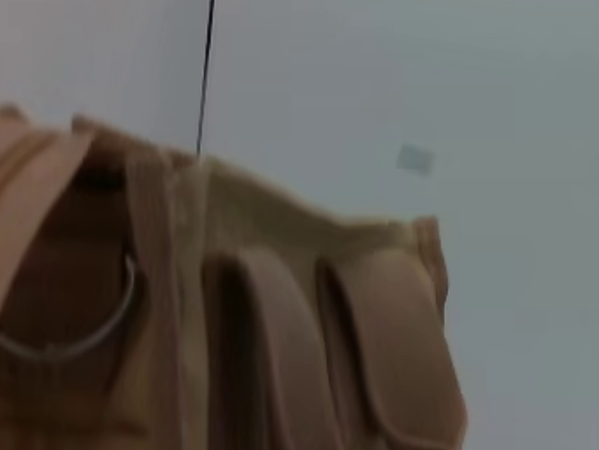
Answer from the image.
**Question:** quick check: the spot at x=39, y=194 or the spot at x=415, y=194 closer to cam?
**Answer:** spot at x=39, y=194

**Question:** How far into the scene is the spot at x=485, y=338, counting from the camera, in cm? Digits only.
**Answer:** 86.3

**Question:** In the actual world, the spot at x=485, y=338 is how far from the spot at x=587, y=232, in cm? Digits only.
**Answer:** 11.9

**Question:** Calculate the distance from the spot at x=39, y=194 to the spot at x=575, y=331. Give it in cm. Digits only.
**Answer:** 68.2

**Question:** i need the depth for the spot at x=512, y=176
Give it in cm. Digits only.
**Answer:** 85.1

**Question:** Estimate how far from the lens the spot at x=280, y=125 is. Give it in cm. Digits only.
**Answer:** 92.2

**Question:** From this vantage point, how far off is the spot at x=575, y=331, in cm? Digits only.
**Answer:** 83.7

